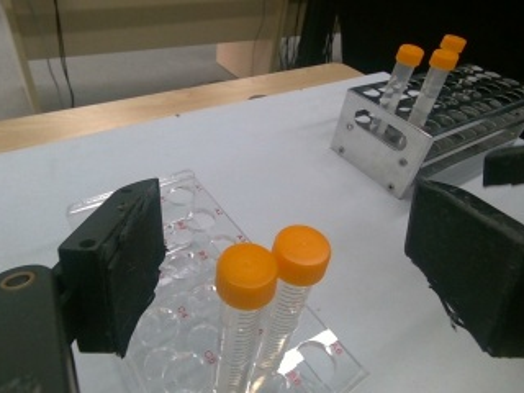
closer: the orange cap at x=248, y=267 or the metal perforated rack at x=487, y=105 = the orange cap
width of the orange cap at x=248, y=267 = 1.9 centimeters
